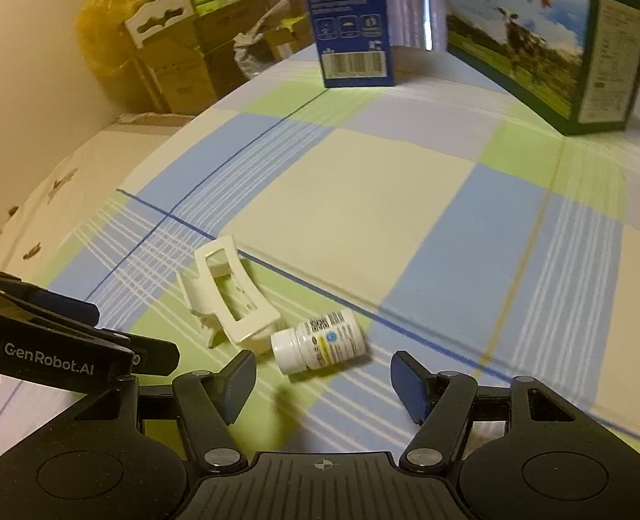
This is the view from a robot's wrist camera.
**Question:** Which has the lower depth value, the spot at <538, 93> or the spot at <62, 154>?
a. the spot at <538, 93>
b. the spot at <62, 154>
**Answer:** a.

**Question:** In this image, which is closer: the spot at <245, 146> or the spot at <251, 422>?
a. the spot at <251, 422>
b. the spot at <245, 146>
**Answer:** a.

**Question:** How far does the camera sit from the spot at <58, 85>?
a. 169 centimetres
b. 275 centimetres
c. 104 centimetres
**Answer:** c.

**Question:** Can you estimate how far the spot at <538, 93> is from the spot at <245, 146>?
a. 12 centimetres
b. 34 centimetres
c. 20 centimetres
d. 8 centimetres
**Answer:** b.

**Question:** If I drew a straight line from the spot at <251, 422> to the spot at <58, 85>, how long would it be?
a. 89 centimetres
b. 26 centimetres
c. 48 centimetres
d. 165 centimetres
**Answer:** d.

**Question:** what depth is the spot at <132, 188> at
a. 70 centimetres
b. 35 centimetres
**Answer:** b.

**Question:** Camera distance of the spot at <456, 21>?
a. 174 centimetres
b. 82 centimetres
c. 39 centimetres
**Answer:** c.

